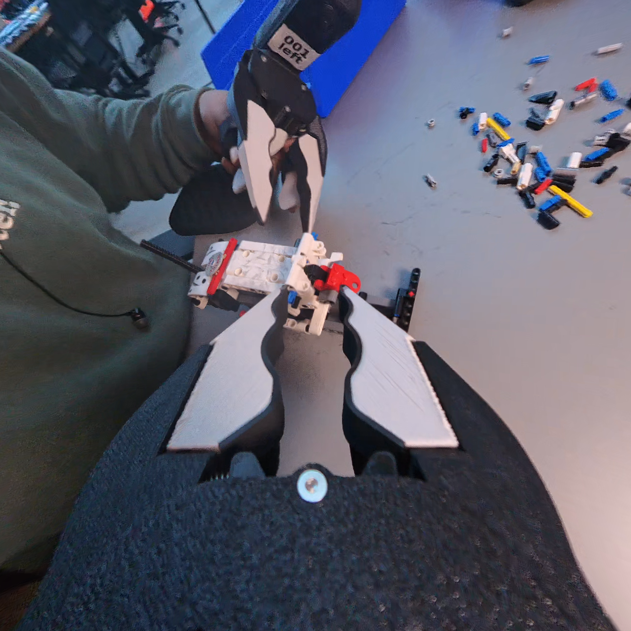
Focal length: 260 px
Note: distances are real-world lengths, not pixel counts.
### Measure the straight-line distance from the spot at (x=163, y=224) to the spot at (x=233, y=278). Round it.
174 cm.

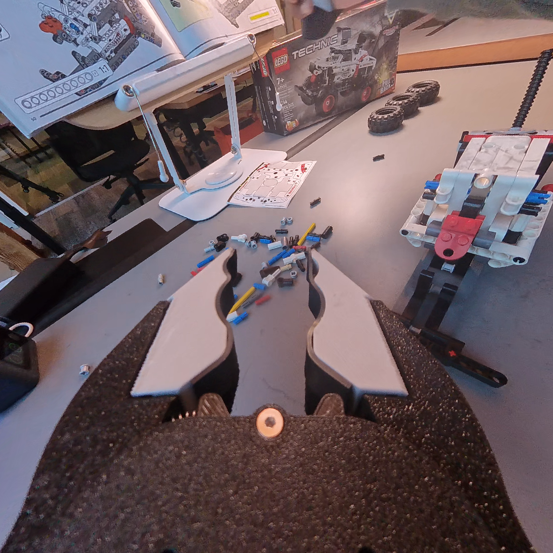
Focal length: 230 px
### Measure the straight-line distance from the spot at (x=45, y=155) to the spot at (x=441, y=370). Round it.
587 cm.

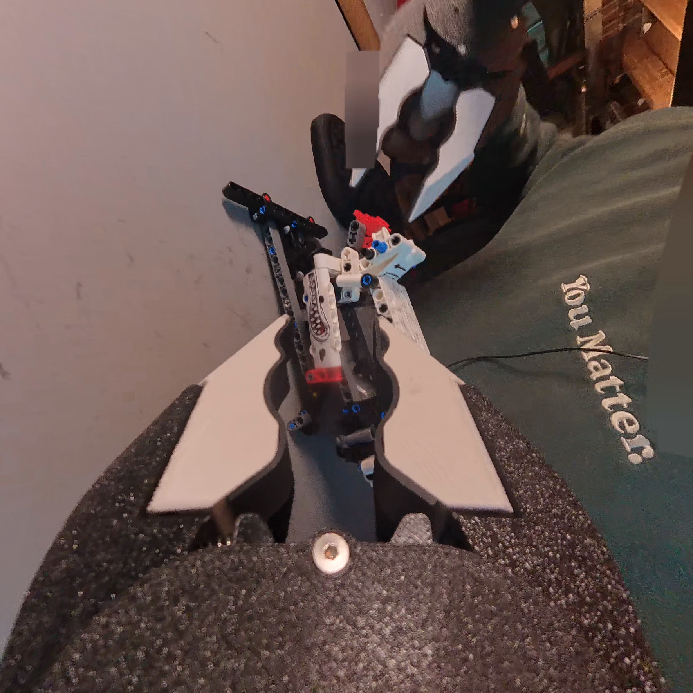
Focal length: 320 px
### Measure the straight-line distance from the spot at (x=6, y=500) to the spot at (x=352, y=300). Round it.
16 cm.

